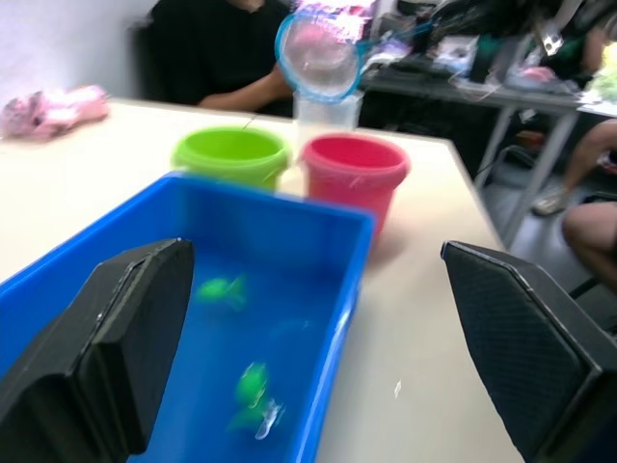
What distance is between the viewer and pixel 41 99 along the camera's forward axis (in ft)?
2.007

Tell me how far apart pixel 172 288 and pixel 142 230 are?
0.259 metres

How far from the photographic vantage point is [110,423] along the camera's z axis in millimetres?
62

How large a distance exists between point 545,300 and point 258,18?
113.0cm

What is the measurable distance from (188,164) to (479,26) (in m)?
0.302

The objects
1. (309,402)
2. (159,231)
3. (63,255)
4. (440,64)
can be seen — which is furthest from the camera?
(440,64)

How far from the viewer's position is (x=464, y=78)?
125.3 centimetres

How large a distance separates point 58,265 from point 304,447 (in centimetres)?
19.6

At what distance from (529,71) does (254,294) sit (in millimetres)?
1561

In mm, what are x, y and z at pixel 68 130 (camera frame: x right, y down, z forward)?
(-414, -180, 658)

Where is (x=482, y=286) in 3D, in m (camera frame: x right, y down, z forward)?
(0.038, 0.012, 0.082)

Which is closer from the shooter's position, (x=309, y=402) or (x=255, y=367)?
(x=309, y=402)

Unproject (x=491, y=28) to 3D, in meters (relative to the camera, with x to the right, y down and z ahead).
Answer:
(0.172, -0.190, 0.345)

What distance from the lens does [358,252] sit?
10.34 inches

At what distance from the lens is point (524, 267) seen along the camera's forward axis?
0.241ft

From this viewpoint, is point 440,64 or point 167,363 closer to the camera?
point 167,363

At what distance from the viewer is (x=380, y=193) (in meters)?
0.376

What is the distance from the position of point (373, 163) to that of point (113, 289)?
1.278 ft

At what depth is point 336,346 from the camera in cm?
20.1

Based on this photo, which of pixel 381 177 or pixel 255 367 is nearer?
pixel 255 367

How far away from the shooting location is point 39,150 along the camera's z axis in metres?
0.579

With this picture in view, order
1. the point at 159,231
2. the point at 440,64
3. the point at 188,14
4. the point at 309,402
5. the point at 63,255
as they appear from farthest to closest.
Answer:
the point at 440,64 > the point at 188,14 > the point at 159,231 > the point at 63,255 > the point at 309,402

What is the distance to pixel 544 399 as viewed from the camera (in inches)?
2.50
